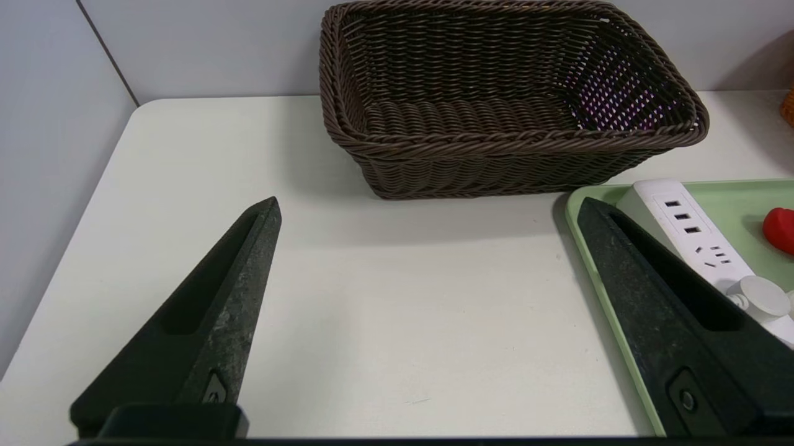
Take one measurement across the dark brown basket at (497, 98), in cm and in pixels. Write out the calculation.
Actual size ≈ 29.6 cm
Edge pixels: (322, 99), (698, 99)
Apparent size = 698 - 322 = 376 px
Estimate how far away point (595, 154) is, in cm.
30.7
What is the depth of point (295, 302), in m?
0.307
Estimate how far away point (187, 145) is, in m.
0.408
